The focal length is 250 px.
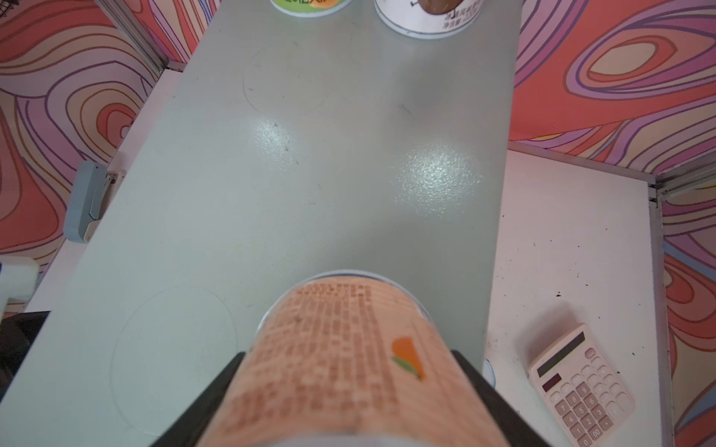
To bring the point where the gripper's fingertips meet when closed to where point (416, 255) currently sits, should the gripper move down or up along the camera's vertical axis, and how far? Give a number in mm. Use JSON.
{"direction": "up", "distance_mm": 35}

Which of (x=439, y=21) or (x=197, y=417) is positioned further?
(x=439, y=21)

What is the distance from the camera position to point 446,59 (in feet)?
0.53

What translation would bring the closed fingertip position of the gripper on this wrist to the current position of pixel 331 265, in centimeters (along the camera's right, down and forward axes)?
(-0.5, -3.0, 3.4)

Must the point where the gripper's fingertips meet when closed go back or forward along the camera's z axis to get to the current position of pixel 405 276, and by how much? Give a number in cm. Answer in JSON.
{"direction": "forward", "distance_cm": 3.0}

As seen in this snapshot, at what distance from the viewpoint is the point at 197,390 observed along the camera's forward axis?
115mm

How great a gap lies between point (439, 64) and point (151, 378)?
227 mm

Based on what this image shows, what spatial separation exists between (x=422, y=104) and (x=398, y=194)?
5.8 centimetres

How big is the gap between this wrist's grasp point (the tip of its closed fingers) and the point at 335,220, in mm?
66

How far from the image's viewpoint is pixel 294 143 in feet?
0.49

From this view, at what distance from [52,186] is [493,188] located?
2.645 ft

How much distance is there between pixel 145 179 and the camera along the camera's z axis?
148mm

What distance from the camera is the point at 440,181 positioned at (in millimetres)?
138

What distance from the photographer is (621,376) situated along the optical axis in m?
0.41

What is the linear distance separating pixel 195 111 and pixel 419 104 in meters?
0.14

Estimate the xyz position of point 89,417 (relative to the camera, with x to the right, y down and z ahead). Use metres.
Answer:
(-0.116, 0.083, 0.114)

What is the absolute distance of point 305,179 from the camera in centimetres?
14.3

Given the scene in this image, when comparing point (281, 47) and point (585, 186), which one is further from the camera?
point (585, 186)

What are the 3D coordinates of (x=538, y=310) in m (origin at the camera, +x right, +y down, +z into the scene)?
(0.344, 0.145, 0.441)

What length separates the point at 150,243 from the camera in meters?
0.14

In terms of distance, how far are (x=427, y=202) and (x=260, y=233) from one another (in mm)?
91

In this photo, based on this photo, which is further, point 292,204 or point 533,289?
point 533,289

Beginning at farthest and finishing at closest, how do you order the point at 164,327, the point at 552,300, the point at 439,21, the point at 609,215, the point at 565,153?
the point at 565,153 > the point at 609,215 > the point at 552,300 > the point at 439,21 > the point at 164,327

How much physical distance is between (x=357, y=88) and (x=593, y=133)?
589 mm

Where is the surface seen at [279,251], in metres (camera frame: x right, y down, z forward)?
(-0.034, 0.014, 0.132)

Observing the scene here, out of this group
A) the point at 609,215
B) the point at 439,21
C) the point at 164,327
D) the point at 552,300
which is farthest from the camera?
the point at 609,215

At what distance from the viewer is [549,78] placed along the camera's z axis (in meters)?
0.43
